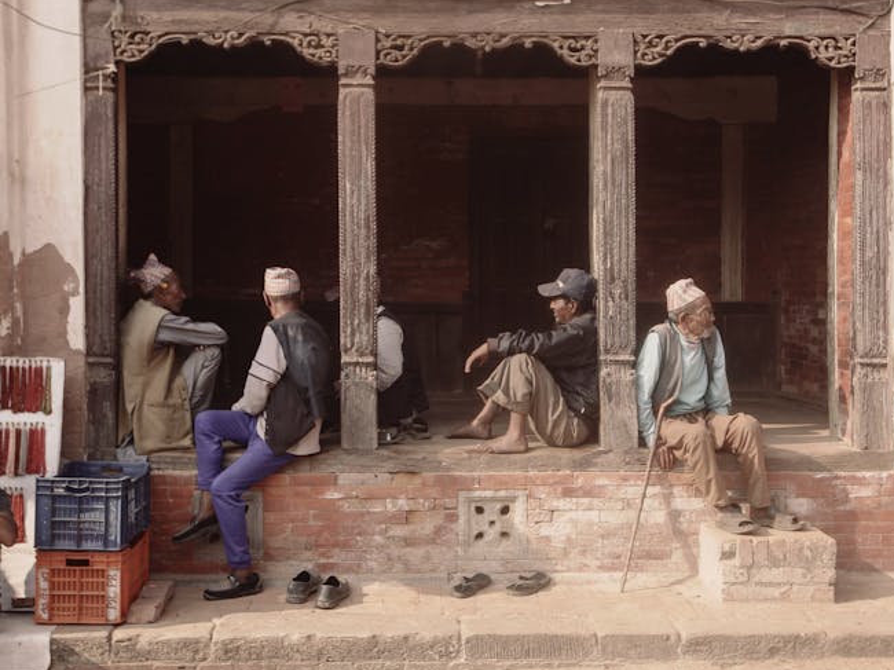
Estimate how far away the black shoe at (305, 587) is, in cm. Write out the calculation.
Opposite edges: (286, 587), (319, 587)
True size across the view: about 19.4 cm
Size in pixels = 319 - 286 = 33 px
Focal length: about 1190 px
Distance from the camera = focal length * true size / size in pixels = 1190 * 19.4 / 33 = 699.6 cm
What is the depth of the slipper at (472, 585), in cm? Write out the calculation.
Opposite edges: (452, 593), (489, 575)
True size across the view: about 25.1 cm
Size in pixels = sqrt((489 - 452)^2 + (593 - 575)^2) = 41 px
Distance from the camera = focal length * true size / size in pixels = 1190 * 25.1 / 41 = 728.5 cm
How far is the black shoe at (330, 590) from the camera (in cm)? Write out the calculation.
Opposite edges: (317, 592), (350, 592)
True size across the view: about 20.0 cm
Size in pixels = 350 - 317 = 33 px
Distance from the camera = focal length * true size / size in pixels = 1190 * 20.0 / 33 = 721.2 cm
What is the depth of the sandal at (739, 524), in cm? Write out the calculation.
Opposite edges: (715, 523), (758, 526)
True size across the view: about 26.2 cm
Size in pixels = sqrt((758 - 715)^2 + (526 - 523)^2) = 43 px
Distance from the camera = focal length * true size / size in pixels = 1190 * 26.2 / 43 = 725.1 cm
